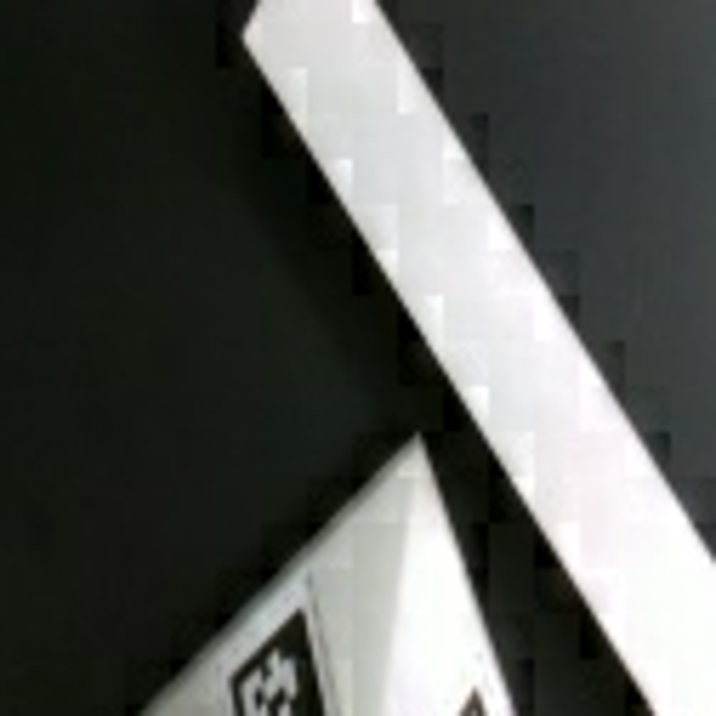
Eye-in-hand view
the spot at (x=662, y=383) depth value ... 20.7 cm.
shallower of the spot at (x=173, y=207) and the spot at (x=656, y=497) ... The spot at (x=656, y=497).
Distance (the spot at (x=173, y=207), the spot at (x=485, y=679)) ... 9.5 cm.
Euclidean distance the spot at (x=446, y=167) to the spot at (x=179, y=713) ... 9.7 cm.
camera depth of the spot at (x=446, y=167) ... 17.5 cm.
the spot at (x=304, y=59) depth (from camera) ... 17.4 cm.
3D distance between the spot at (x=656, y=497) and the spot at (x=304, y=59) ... 8.5 cm.
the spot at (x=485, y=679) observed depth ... 20.5 cm.
